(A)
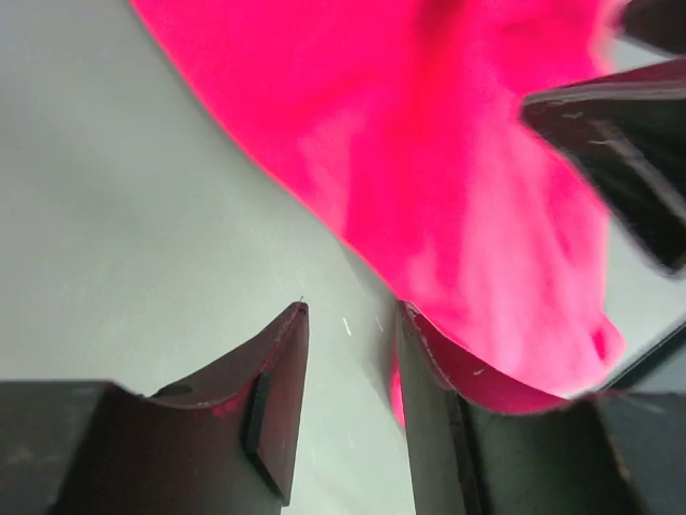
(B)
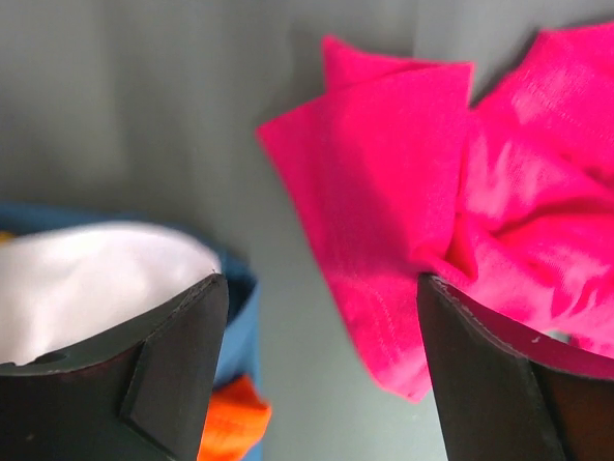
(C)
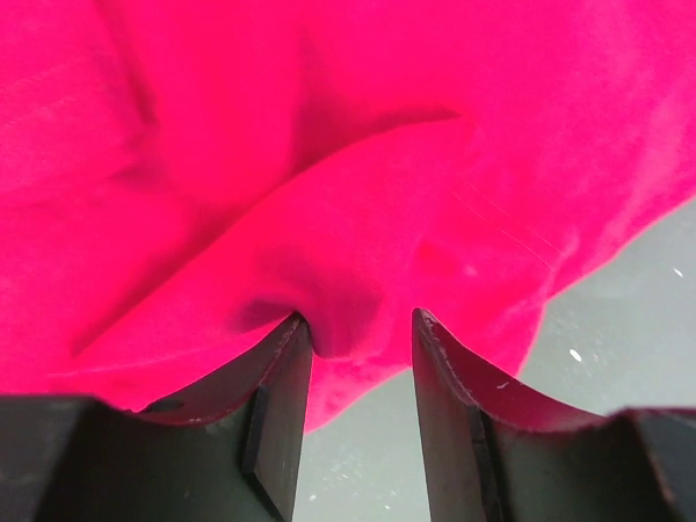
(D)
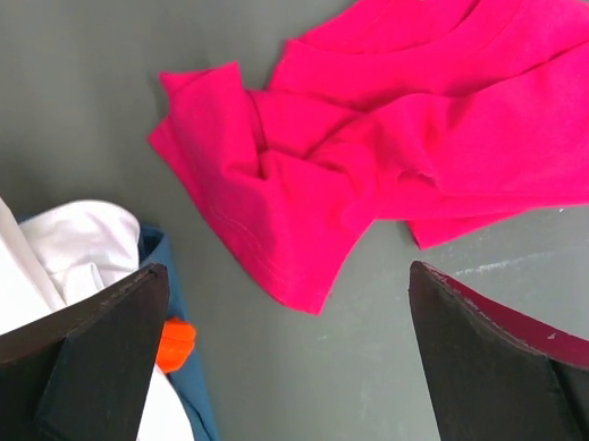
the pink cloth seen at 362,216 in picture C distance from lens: 0.145 m
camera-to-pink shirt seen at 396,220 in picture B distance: 0.131 m
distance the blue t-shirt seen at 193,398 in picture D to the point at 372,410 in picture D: 0.129 m
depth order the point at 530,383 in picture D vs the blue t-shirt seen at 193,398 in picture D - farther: the blue t-shirt seen at 193,398 in picture D
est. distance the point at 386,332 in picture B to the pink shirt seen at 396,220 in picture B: 0.067 m
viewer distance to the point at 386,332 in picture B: 0.177 m
